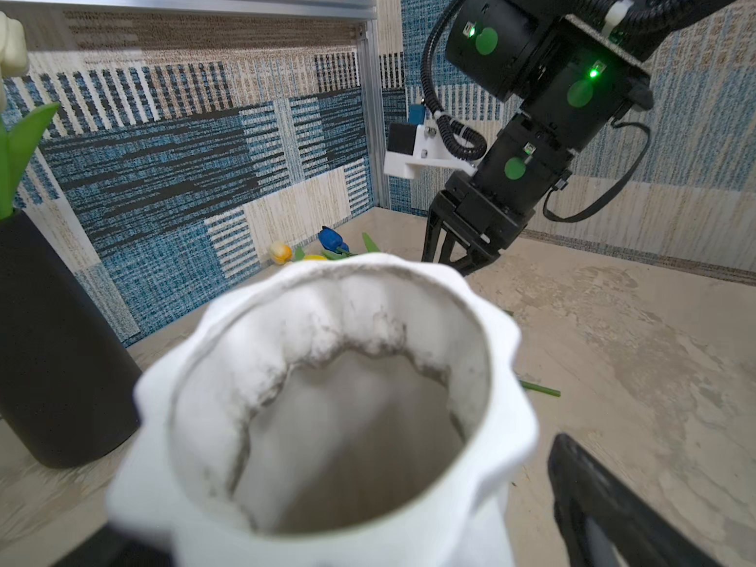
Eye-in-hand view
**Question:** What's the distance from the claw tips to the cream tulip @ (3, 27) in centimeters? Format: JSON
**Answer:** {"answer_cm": 38.7}

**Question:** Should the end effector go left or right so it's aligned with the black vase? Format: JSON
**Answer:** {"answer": "left"}

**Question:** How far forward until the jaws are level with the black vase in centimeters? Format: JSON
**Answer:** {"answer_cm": 14.9}

